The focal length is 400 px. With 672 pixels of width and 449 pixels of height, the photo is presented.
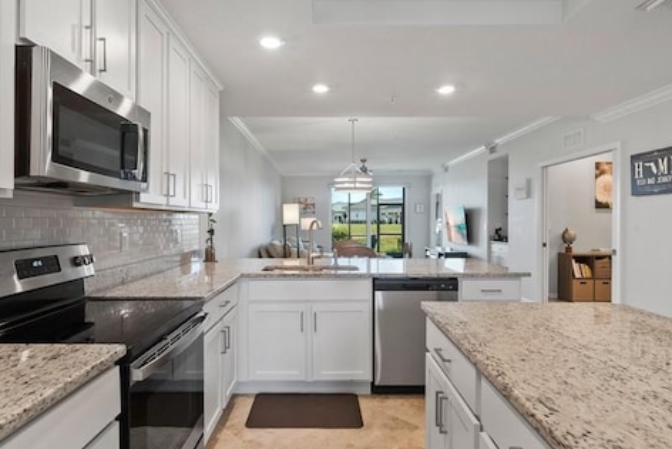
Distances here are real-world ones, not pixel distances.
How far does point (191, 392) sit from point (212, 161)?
194 cm

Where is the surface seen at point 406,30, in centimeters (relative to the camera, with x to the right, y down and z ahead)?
(40, -110, 232)

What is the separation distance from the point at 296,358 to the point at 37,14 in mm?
2412

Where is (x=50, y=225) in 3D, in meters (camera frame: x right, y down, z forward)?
(-1.23, 0.01, 1.69)

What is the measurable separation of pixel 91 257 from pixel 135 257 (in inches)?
23.2

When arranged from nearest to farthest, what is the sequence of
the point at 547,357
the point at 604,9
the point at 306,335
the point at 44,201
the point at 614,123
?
the point at 547,357
the point at 44,201
the point at 604,9
the point at 306,335
the point at 614,123

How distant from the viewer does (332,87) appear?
3.34 metres

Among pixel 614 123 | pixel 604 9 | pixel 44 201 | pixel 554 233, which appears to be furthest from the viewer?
pixel 554 233

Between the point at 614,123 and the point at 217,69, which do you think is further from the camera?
the point at 614,123

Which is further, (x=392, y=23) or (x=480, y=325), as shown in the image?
(x=392, y=23)

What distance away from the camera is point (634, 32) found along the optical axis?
7.90 ft

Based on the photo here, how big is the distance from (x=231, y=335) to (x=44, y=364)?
1712 mm

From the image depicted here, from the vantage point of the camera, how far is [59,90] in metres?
1.21

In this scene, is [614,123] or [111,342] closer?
[111,342]

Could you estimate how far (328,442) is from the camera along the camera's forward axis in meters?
2.31

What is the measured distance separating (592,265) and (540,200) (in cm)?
135

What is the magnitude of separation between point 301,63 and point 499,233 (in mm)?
5831

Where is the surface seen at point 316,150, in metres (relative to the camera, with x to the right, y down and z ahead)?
(-0.38, -1.41, 7.68)

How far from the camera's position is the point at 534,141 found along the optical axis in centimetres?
574

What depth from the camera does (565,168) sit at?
20.5 feet

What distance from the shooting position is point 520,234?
610 centimetres

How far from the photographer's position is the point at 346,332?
115 inches

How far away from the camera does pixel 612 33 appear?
241cm
